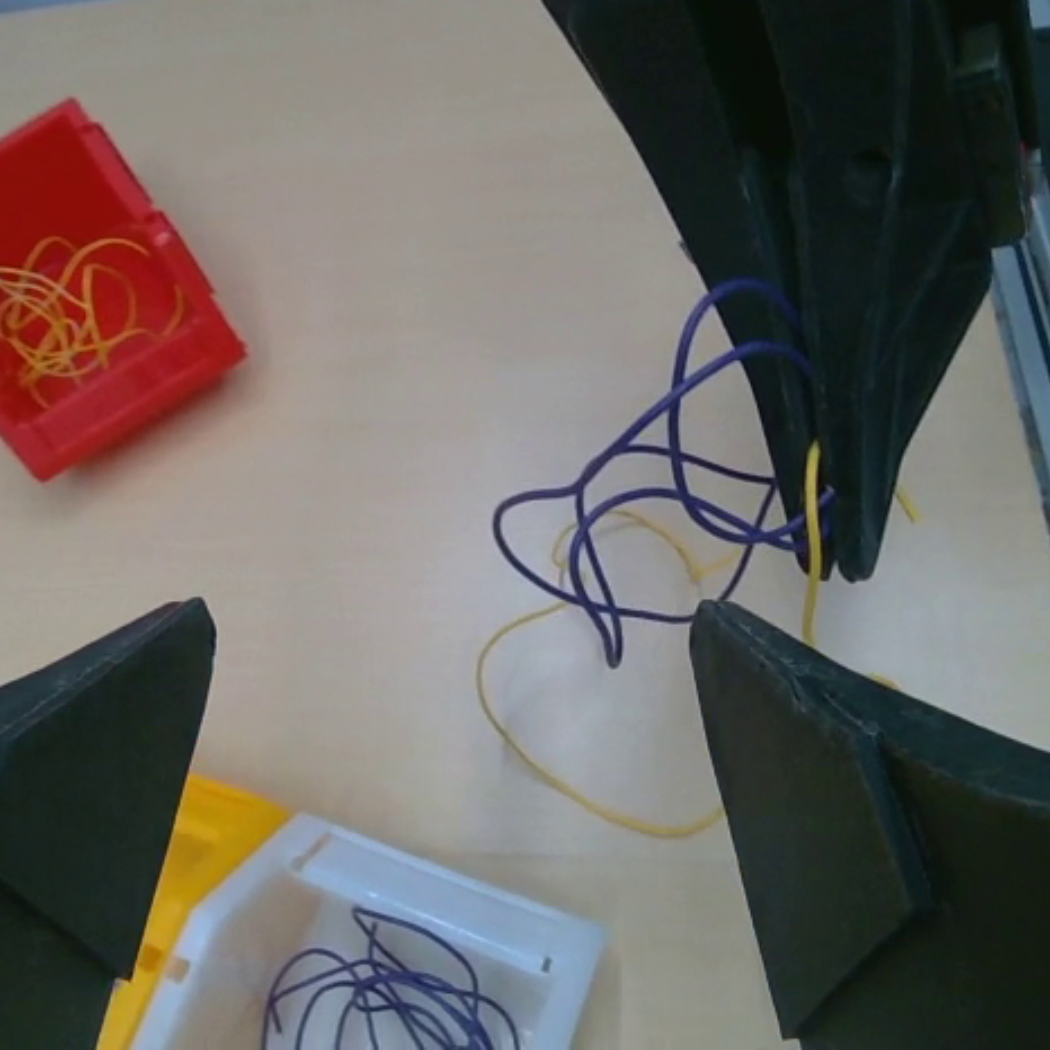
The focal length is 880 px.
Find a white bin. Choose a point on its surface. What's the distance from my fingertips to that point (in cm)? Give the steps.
Where the fingertips would meet: pixel (449, 618), depth ~ 14.9 cm
White bin: pixel (526, 929), depth ~ 28.9 cm
Forward = object depth - fingertip depth = 28.9 - 14.9 = 14.0 cm
Right of the fingertips ~ 2.0 cm
Down from the fingertips ~ 11.8 cm
Distance = sqrt(forward**2 + right**2 + down**2) = sqrt(14.0**2 + 2.0**2 + 11.8**2) = 18.4 cm
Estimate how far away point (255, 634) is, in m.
0.399
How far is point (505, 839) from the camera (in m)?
0.340
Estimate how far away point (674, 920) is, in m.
0.318
